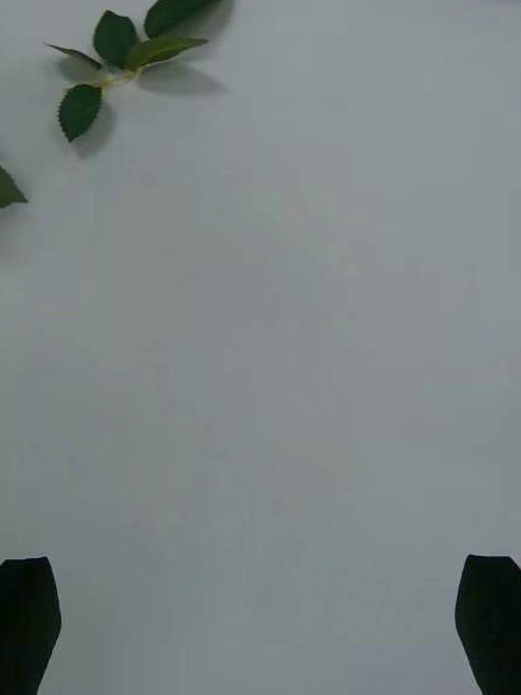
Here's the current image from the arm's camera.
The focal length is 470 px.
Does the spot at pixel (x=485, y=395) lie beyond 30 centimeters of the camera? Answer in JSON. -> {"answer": false}
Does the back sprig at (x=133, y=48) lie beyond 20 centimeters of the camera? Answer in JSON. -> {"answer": true}
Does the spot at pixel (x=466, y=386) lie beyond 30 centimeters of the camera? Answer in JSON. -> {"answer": false}
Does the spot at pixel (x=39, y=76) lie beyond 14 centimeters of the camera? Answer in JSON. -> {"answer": true}
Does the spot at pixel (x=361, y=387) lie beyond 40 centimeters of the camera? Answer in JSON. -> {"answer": false}
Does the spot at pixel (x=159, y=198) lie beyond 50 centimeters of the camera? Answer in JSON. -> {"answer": false}
